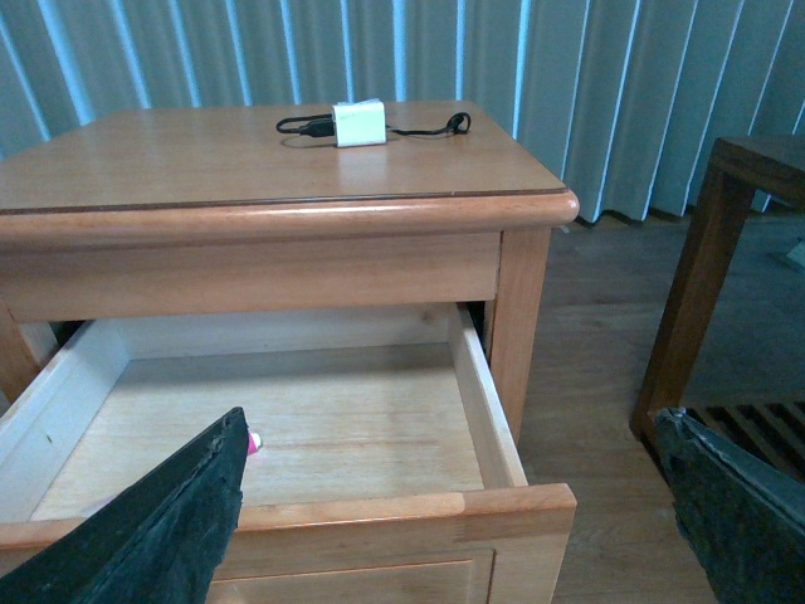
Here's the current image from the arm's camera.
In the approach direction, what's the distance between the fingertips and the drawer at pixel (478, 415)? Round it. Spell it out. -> Twenty-two centimetres.
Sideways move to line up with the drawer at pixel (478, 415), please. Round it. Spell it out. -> Five centimetres right.
